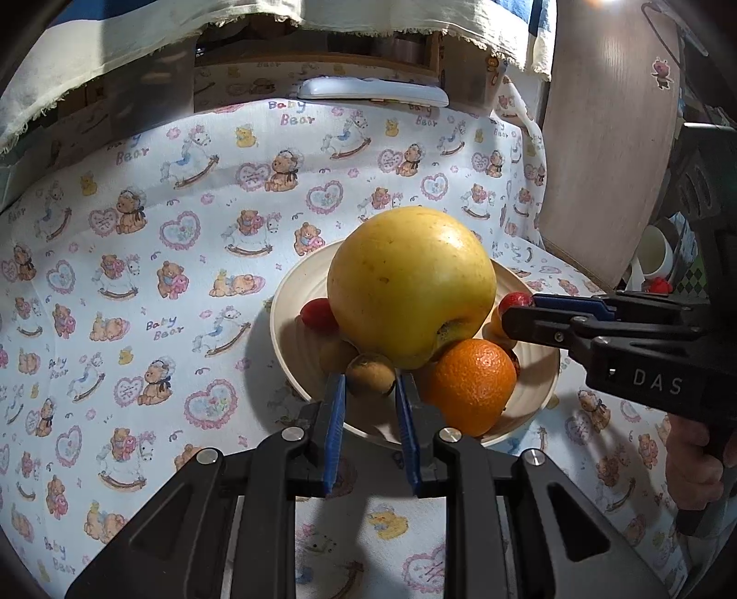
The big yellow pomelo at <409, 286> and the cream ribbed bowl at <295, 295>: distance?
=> 10.4 centimeters.
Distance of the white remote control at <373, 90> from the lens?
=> 18.6 centimeters.
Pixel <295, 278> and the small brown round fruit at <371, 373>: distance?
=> 10.7 centimeters.
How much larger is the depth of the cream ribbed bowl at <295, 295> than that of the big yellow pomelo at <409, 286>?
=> 7.9 centimeters.
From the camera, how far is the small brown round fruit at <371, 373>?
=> 11.7 centimeters.
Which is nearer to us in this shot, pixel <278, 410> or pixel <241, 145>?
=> Pixel <278, 410>.
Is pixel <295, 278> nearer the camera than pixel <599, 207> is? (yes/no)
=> Yes.
